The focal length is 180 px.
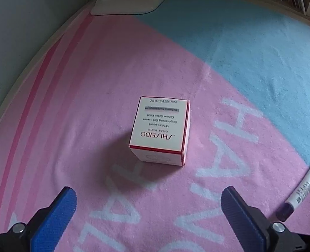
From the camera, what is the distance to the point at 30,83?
0.261 meters

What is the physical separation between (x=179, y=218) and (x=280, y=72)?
0.206 metres

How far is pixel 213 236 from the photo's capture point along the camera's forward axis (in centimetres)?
12.6

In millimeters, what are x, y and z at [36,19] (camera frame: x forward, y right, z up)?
(281, -249, 238)

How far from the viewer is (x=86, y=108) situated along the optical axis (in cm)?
20.6

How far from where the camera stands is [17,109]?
0.240 meters

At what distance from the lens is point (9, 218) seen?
160mm

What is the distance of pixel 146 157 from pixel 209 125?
2.71 inches

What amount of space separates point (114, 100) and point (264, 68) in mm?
186

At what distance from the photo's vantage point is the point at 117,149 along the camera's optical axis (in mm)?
175

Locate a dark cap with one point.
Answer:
(284, 211)

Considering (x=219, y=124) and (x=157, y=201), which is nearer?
(x=157, y=201)

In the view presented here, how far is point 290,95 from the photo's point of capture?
16.7 cm

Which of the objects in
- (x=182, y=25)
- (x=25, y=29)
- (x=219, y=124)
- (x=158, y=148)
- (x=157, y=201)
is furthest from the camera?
(x=25, y=29)

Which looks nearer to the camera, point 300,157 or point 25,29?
point 300,157

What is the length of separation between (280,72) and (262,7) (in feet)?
0.615

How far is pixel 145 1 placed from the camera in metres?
0.292

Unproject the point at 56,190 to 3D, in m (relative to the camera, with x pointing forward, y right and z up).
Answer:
(0.167, -0.107, -0.069)
